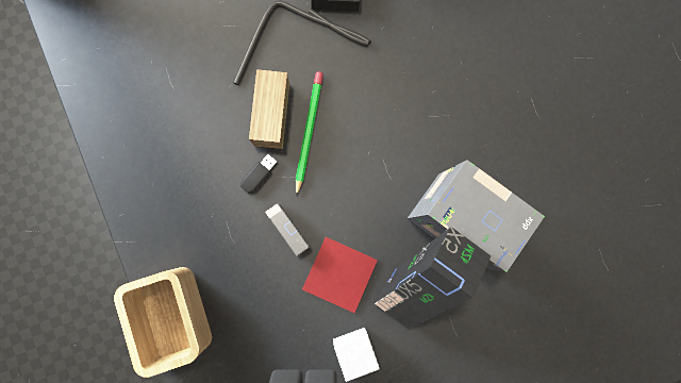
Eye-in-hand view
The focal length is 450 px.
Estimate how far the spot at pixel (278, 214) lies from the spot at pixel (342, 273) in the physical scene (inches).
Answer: 3.5 inches
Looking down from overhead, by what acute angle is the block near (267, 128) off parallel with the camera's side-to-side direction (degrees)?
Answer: 85°
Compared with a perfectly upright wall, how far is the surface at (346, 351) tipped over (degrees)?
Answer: 90°
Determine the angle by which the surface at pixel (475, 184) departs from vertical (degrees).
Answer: 90°
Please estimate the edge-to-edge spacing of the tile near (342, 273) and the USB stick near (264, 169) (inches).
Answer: 3.3 inches
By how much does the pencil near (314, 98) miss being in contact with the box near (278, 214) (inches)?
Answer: 0.7 inches
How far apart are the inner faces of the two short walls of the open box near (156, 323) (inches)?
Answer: 2.8 inches
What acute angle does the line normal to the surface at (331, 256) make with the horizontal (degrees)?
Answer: 90°
